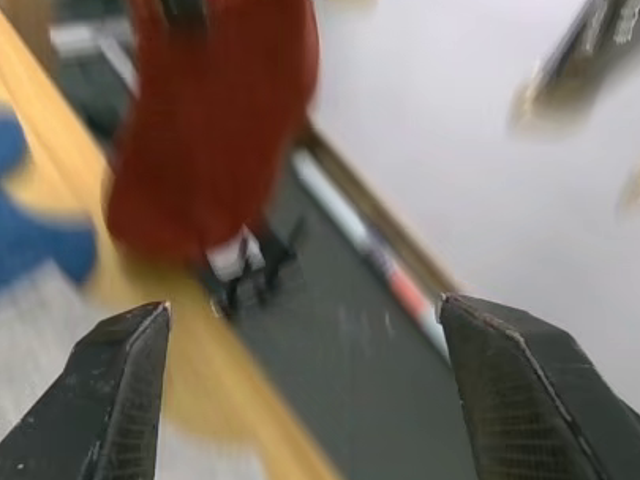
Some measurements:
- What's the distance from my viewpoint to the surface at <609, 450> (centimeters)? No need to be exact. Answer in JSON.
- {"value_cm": 6}
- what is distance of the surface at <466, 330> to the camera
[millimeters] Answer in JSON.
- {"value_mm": 95}
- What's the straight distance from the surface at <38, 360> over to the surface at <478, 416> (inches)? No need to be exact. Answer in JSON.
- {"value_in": 10}
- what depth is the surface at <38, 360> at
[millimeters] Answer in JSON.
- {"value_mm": 286}
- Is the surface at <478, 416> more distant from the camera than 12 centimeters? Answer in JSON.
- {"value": false}
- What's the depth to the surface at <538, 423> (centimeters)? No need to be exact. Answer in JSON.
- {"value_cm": 7}
